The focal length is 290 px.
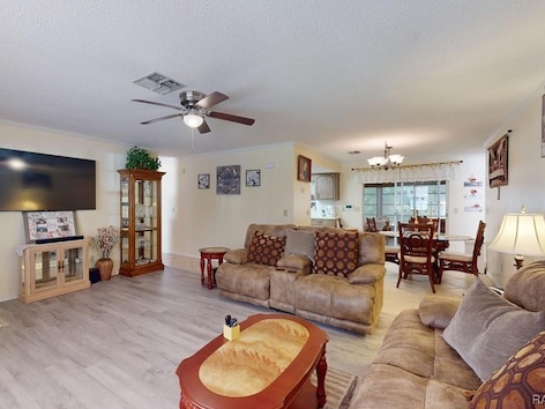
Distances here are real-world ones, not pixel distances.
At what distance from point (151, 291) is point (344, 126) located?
3.59m

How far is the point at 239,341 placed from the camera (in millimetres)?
1774

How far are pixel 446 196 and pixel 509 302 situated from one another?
6.11m

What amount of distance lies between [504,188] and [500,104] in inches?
48.6

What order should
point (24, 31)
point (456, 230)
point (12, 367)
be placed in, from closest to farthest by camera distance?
point (24, 31) → point (12, 367) → point (456, 230)

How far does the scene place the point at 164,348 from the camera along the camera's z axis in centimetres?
242

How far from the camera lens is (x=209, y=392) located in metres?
1.29

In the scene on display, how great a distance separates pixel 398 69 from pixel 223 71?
4.64ft

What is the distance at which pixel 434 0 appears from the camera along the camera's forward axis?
1.65m

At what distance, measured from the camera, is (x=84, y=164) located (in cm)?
417

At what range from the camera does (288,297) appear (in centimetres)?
324

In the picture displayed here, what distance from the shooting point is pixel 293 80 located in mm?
2559

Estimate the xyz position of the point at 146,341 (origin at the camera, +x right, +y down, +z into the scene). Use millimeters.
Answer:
(-1175, 1259, 2512)

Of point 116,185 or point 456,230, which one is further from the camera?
point 456,230

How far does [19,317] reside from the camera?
284 cm

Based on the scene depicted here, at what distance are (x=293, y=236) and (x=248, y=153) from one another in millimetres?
2388

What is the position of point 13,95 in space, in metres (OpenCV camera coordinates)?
(-2.59, -1.09, 2.53)

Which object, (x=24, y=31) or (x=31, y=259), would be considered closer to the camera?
(x=24, y=31)

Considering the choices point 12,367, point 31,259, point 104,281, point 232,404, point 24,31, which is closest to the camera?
point 232,404

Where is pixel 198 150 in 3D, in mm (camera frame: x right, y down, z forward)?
(-1563, -1103, 5731)

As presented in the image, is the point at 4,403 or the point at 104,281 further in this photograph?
the point at 104,281

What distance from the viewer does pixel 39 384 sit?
184cm

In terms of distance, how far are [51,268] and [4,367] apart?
1.95 metres
